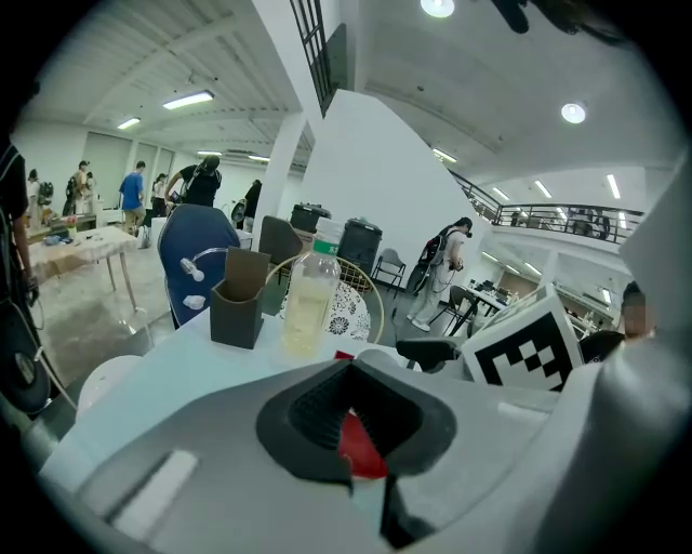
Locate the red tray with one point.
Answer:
[357,445]

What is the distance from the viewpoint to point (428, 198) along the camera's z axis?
2.738m

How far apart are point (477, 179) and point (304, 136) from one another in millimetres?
5947

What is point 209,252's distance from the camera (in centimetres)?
58.6

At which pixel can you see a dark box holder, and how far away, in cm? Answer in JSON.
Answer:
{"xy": [240, 304], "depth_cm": 23.1}

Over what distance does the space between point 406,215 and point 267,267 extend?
3060 millimetres

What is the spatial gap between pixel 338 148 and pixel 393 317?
298.8 cm

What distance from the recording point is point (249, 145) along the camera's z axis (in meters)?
3.421

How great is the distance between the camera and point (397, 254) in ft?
9.802

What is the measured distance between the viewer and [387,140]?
242.0 centimetres

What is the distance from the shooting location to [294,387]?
0.066 metres

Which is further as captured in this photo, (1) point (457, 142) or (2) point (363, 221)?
(1) point (457, 142)

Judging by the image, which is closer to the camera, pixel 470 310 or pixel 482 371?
pixel 482 371

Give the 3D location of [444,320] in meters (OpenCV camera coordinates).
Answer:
(1.673, 0.730, 2.525)

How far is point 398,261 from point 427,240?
0.744 meters

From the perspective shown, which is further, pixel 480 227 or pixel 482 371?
pixel 480 227

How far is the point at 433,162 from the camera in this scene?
99.42 inches

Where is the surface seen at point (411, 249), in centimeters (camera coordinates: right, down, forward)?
(122.7, -56.2, 300.1)

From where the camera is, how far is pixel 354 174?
2.617m
